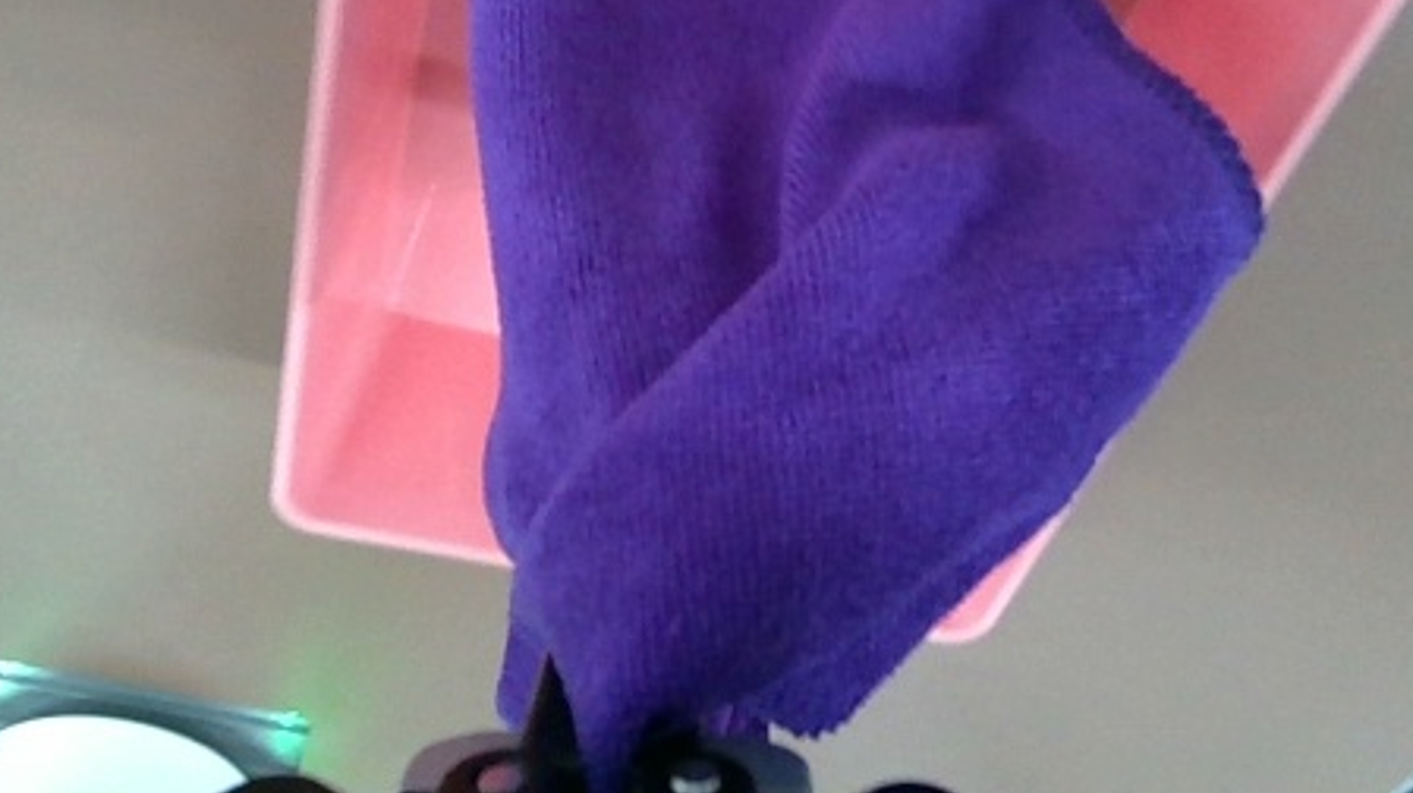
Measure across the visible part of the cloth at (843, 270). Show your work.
Real size ≈ 8.9 cm
Opposite edges: (498, 282), (1244, 258)
Apparent size = √((1244 − 498)² + (282 − 258)²) = 746 px
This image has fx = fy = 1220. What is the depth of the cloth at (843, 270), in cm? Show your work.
Distance from the camera = focal length × real size ÷ apparent size = 1220 × 8.9 ÷ 746 = 14.6 cm
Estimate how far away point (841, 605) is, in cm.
12.4
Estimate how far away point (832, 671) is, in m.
0.14
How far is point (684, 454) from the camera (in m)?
0.12
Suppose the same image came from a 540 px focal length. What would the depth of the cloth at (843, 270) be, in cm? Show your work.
Distance from the camera = focal length × real size ÷ apparent size = 540 × 8.9 ÷ 746 = 6.4 cm
